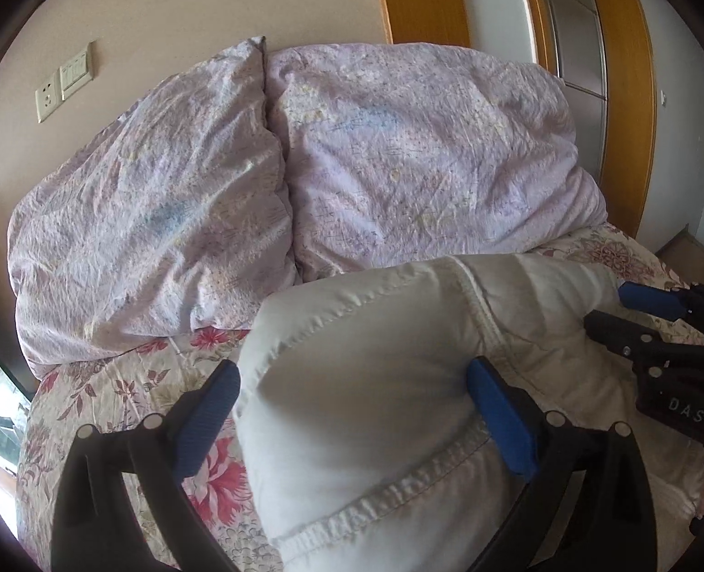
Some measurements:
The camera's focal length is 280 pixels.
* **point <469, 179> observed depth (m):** 0.298
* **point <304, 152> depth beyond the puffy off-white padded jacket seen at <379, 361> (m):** 0.208
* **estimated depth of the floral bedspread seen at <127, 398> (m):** 0.233
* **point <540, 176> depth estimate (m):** 0.312
